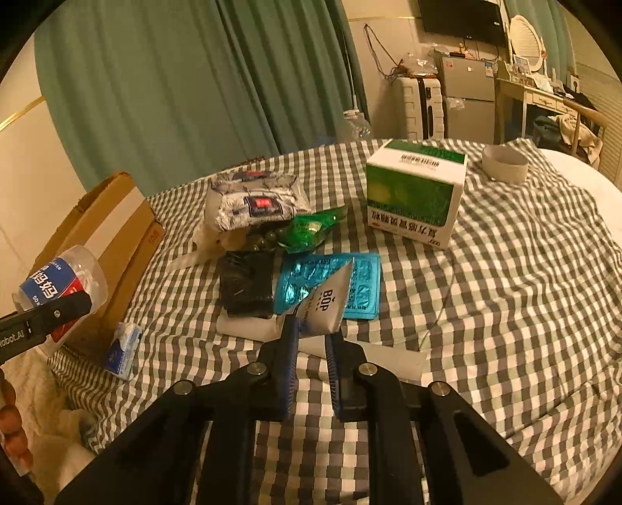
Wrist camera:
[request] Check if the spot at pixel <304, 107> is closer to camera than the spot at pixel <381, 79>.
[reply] No
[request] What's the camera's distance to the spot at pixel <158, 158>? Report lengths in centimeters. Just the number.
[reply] 82.5
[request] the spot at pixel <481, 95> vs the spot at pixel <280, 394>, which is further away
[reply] spot at pixel <481, 95>
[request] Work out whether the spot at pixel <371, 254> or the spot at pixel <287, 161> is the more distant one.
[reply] spot at pixel <287, 161>
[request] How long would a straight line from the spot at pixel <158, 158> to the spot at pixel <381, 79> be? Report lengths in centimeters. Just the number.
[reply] 156.3
